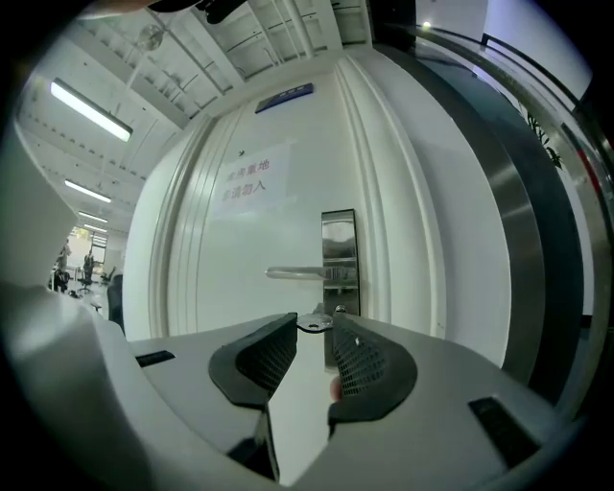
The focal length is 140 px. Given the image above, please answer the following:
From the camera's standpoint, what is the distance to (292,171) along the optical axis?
0.373 meters

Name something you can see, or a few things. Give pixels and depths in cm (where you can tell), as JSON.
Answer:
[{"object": "lock plate", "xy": [339, 251], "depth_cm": 27.6}, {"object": "small metal key", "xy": [309, 326]}]

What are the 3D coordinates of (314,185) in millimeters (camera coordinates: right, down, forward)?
(11, -139, 338)

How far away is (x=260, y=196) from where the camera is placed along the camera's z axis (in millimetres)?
387

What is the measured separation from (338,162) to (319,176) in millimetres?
60

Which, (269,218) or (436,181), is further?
(269,218)

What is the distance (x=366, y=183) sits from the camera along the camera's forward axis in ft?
0.879

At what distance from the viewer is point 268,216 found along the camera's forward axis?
361 millimetres

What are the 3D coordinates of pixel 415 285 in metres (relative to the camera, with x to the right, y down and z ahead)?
(0.161, 0.065, 0.186)

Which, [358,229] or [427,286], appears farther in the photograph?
[358,229]

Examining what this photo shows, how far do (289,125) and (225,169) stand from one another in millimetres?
294

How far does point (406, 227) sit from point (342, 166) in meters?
0.212

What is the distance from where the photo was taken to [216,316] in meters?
0.348

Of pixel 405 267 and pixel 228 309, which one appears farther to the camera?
pixel 228 309

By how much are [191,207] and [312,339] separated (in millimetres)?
668

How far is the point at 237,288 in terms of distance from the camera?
1.131 feet

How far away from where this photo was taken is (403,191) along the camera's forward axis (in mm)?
221

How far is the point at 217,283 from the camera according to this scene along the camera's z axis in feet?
1.218
